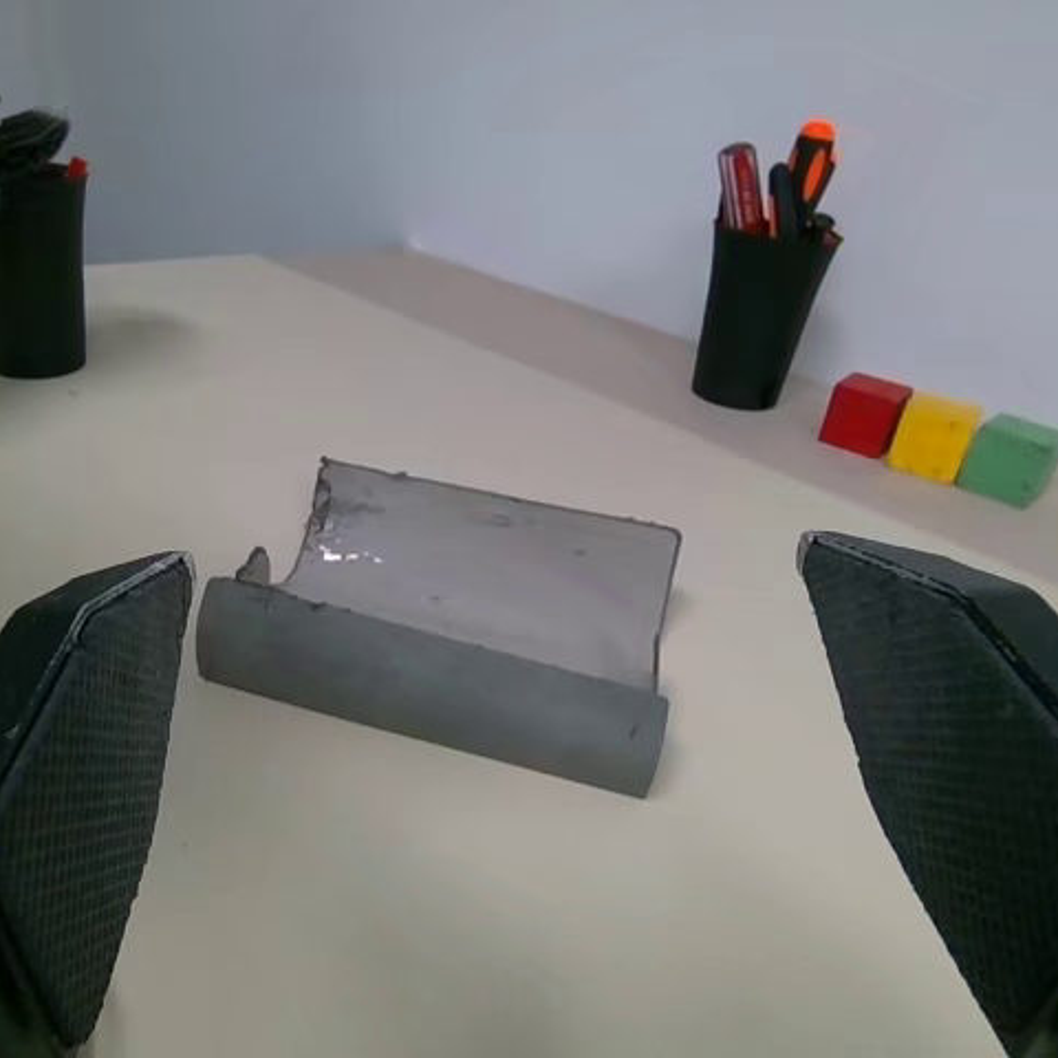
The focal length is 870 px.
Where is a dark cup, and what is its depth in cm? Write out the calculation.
Pixel: (20, 230)
Opposite edges: (19, 175), (19, 378)
Apparent size = 378 - 175 = 203 px
Actual size: about 11.7 cm
Depth = focal length * actual size / apparent size = 870 * 11.7 / 203 = 50.1 cm
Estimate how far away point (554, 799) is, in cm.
25.7
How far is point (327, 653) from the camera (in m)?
0.272
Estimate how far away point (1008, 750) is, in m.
0.066
